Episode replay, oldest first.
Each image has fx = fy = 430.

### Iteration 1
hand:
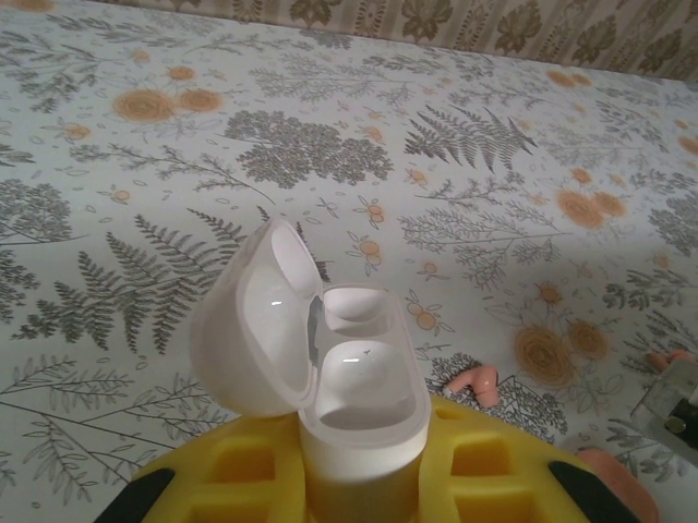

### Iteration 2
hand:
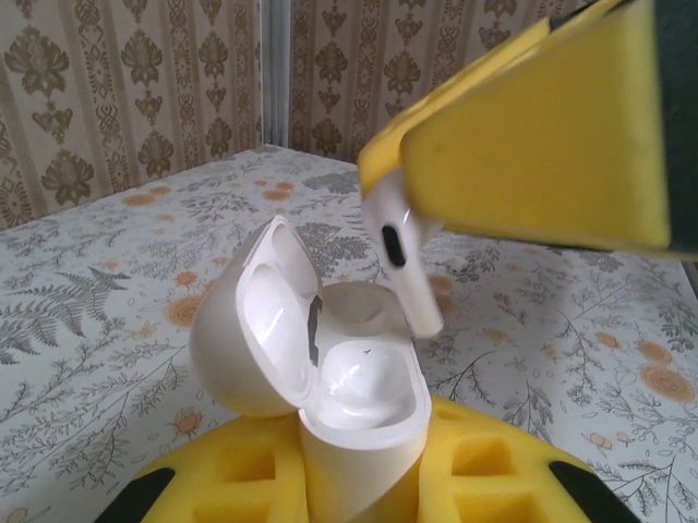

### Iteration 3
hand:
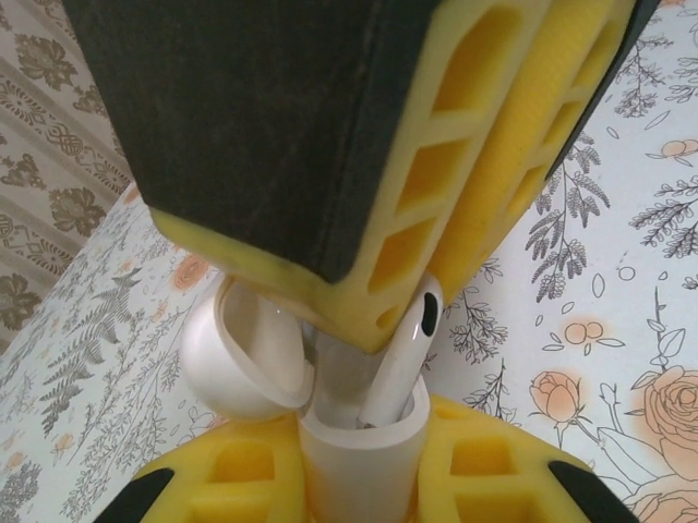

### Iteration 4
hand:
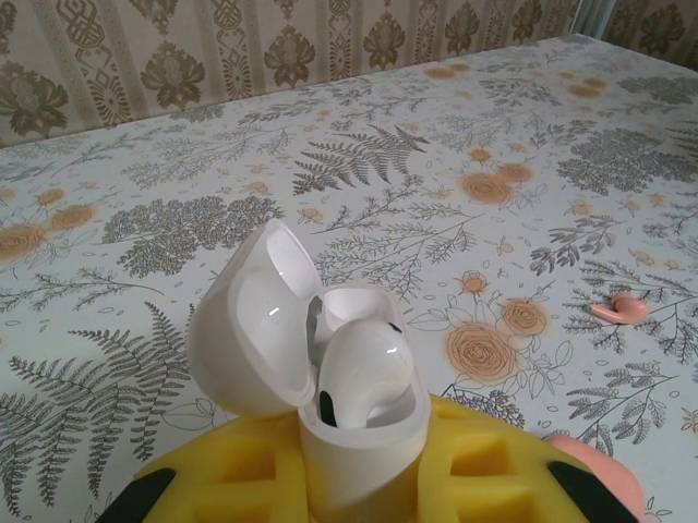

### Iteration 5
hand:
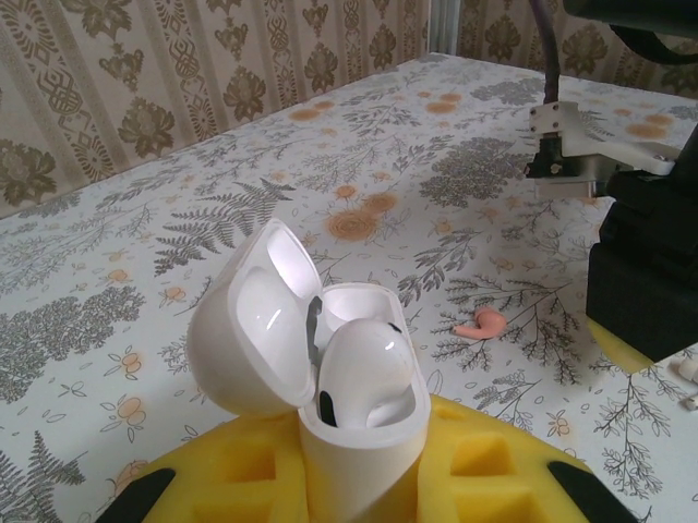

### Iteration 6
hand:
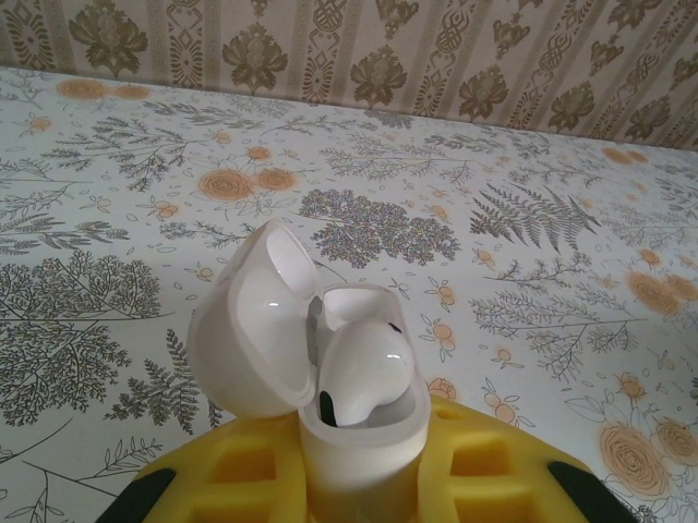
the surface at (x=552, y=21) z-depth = 48.9 cm
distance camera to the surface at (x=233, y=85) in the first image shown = 35.7 cm
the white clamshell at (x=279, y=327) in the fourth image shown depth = 7.1 cm
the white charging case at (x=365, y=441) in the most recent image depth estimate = 6.0 cm
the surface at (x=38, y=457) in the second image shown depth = 24.3 cm
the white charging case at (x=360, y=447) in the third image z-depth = 5.8 cm
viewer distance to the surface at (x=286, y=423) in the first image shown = 7.6 cm
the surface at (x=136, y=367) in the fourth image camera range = 23.1 cm
